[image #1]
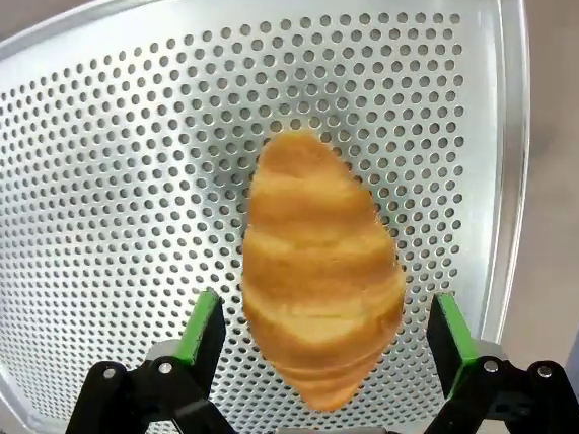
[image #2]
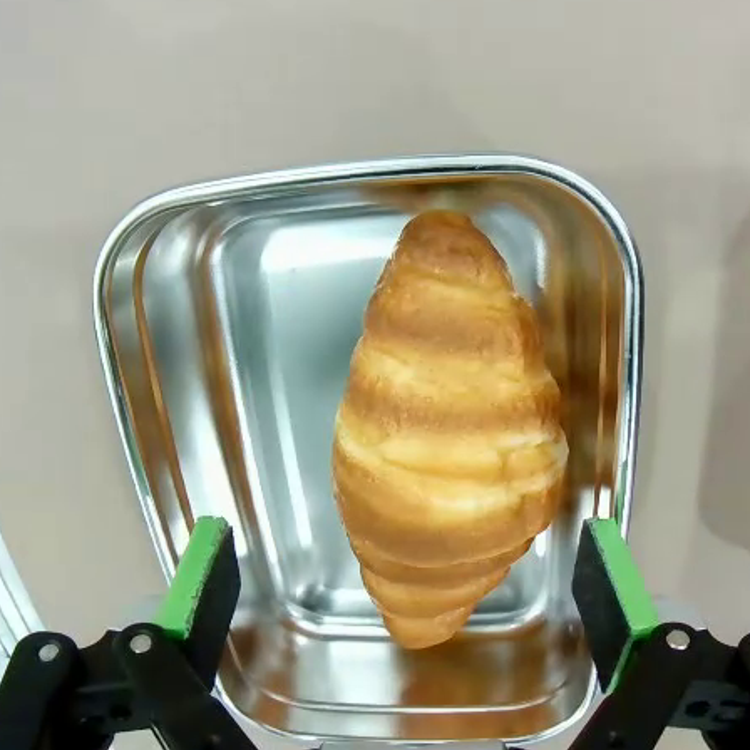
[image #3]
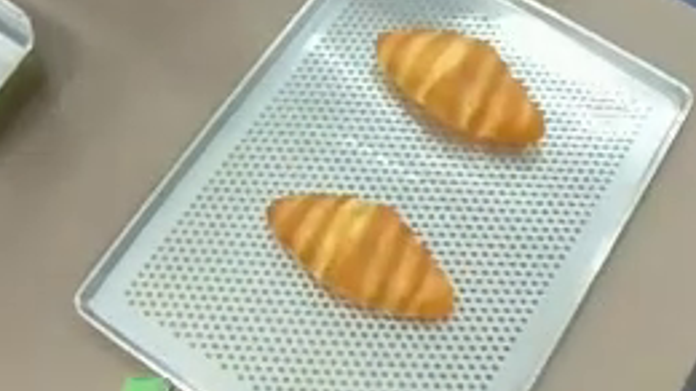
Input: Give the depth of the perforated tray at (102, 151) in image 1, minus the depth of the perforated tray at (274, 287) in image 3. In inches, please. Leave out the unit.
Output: -21.0
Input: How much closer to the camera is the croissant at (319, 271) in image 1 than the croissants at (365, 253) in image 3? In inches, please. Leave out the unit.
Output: 20.7
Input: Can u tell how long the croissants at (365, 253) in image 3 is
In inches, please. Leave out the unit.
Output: 4.9
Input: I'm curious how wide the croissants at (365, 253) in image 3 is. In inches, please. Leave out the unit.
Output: 2.9
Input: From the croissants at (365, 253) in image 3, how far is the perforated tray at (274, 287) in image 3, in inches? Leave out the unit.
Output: 3.2
